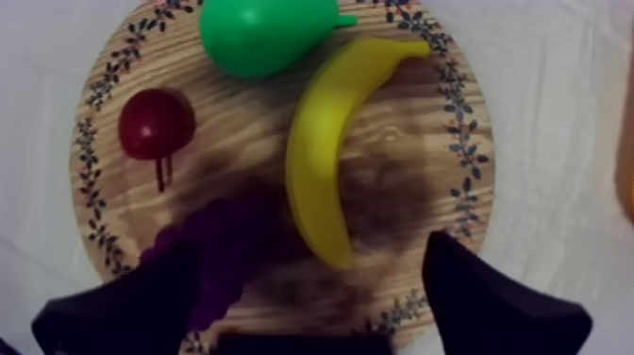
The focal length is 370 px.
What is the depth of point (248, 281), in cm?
24.2
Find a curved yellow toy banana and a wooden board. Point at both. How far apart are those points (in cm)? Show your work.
Curved yellow toy banana: at (355, 72), depth ≈ 19.7 cm
Wooden board: at (417, 173), depth ≈ 22.9 cm
Gap in the image plane ≈ 6.9 cm
Depth gap = 22.9 - 19.7 = 3.2 cm
Total distance = √(gap in the image plane² + depth gap²) = √(6.9² + 3.2²) = 7.6 cm
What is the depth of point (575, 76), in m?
0.228
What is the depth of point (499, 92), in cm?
23.0
